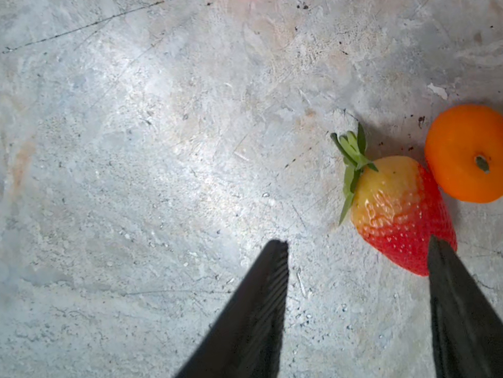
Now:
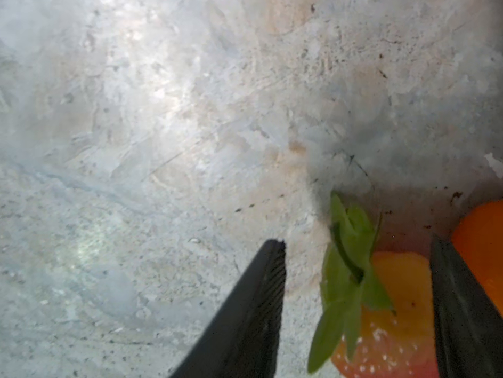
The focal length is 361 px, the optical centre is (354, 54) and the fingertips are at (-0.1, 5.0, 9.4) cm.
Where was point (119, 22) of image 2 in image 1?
[204, 66]
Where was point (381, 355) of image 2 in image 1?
[382, 207]
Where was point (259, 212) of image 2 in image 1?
[299, 164]
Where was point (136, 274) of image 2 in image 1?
[235, 229]
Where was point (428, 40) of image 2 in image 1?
[363, 25]
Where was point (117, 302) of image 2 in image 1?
[228, 256]
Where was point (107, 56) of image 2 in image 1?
[201, 87]
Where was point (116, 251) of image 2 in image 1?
[222, 213]
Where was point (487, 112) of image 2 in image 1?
[417, 57]
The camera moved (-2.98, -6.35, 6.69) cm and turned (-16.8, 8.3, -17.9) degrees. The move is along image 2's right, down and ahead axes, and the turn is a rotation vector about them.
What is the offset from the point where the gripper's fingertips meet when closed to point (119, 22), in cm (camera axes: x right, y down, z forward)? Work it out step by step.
In image 1: (204, 66)
Lens distortion: small
Without the rotation = (204, 66) rotated by (16.8, -8.3, 17.9) degrees = (150, -107)
Disparity in y = -107 − 22 = -129 px
Pixels from centre = -107 − 54 = -161 px
Depth = (focal length × move down − pixels from centre × move ahead) / disparity = (361 × (-6.35) − (-161) × 6.69) / (-129) = (-2292.35 − (-1077.09)) / (-129) = -1215.26 / (-129) = 9.4 cm
Right of the camera = (x − centre x) × depth / focal length = (119 − 354) × 9.4 / 361 = -6.1 cm
Down from the camera = (y − centre y) × depth / focal length = (22 − 54) × 9.4 / 361 = -0.8 cm
From the fingertips = (right, down, depth) − fingertips = (-6.1, -0.8, 9.4) − (-0.1, 5.0, 9.4) = (-6.0, -5.8, 0.0) cm
If I closed now, would that point be between the fingertips? no
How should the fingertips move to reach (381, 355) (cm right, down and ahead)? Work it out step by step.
In image 1: (382, 207)
Lens distortion: small
Without the rotation = (382, 207) rotated by (16.8, -8.3, 17.9) degrees = (301, 88)
Disparity in y = 88 − 355 = -267 px
Pixels from centre = 88 − 54 = 34 px
Depth = (focal length × move down − pixels from centre × move ahead) / disparity = (361 × (-6.35) − 34 × 6.69) / (-267) = (-2292.35 − 227.46) / (-267) = -2519.81 / (-267) = 9.4 cm
Right of the camera ≈ 0.7 cm
Down from the camera ≈ 7.4 cm
From the fingertips = (right, down, depth) − fingertips = (0.7, 7.4, 9.4) − (-0.1, 5.0, 9.4) = (0.8, 2.4, 0.0) cm
If I closed now, would that point be between the fingertips? no
